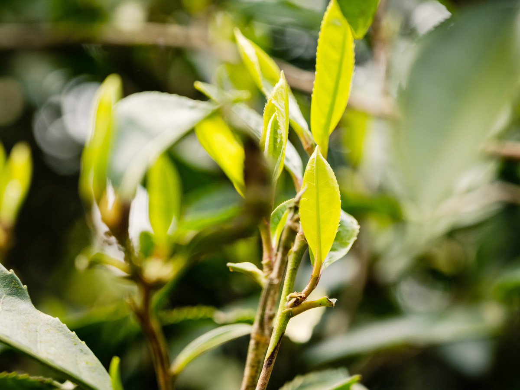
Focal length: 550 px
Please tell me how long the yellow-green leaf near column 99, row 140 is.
Roughly 1.4 inches.
